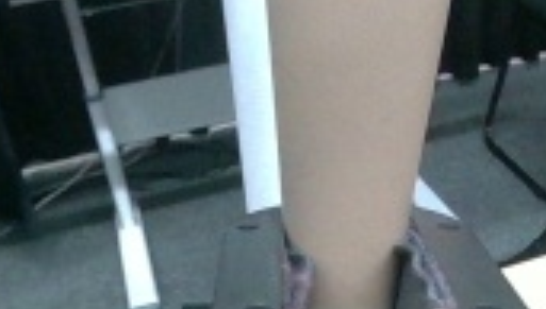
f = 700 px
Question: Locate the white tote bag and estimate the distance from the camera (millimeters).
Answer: Not in view

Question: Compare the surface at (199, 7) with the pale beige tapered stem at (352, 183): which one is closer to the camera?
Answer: pale beige tapered stem at (352, 183)

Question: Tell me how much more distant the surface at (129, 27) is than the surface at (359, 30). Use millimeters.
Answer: 1561

